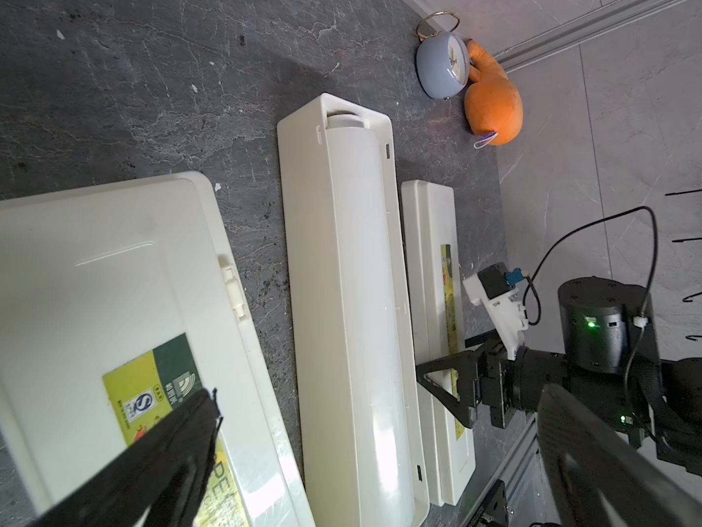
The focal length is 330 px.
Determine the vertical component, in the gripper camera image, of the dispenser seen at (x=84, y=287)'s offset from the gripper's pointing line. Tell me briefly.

Move 1.6 centimeters up.

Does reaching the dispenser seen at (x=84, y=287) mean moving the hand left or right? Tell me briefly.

Pretty sure it's left.

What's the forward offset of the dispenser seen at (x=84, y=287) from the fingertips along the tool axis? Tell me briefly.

About 3.3 centimeters, forward only.

